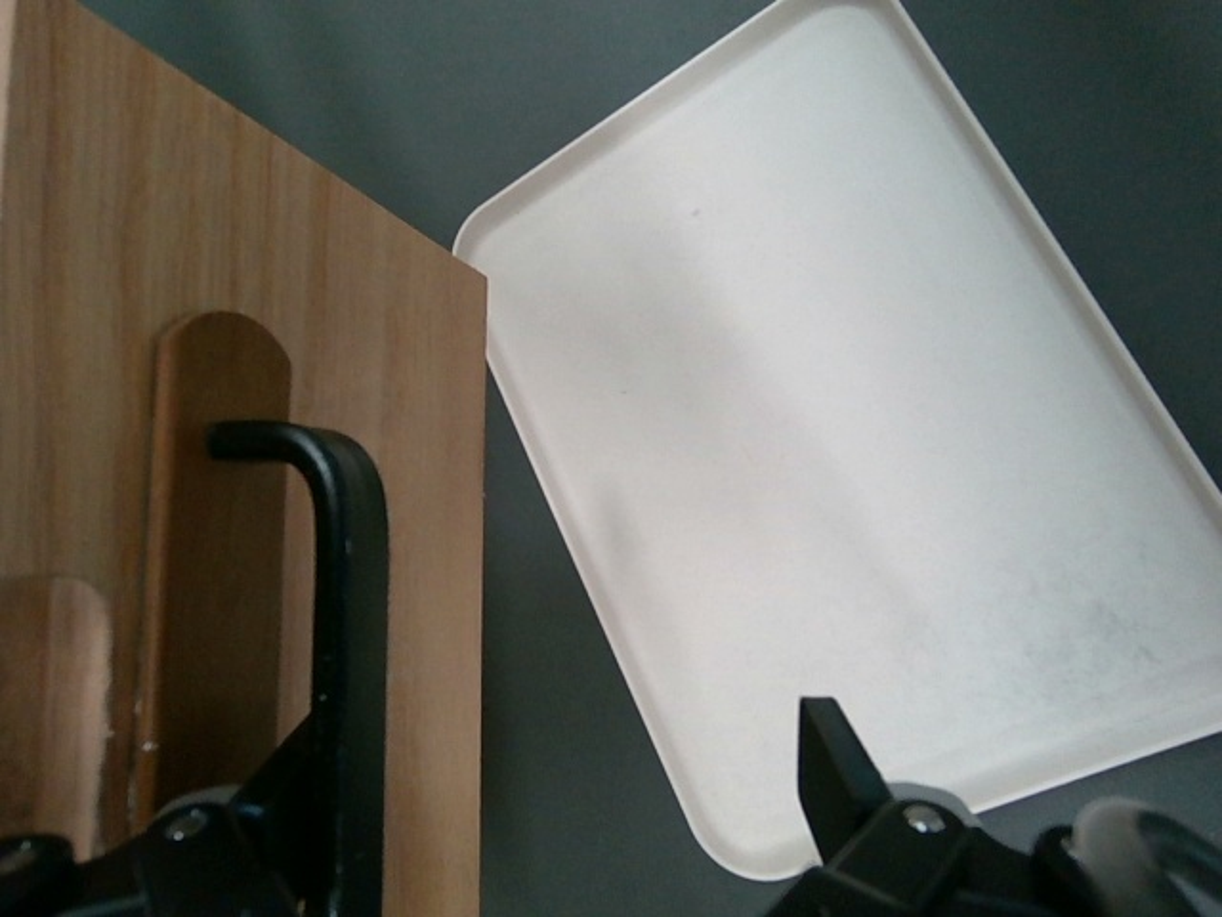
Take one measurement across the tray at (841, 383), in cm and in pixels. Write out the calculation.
True size: about 39.0 cm
Edges: (692, 59), (1016, 799)
Size in pixels = sqrt((1016 - 692)^2 + (799 - 59)^2) = 808 px
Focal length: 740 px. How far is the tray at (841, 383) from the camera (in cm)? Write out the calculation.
Depth = focal length * true size / size in pixels = 740 * 39.0 / 808 = 35.7 cm
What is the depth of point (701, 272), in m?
0.384
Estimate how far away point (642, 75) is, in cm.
40.2
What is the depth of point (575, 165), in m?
0.411
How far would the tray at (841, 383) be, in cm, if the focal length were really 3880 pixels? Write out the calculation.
Depth = focal length * true size / size in pixels = 3880 * 39.0 / 808 = 187.3 cm
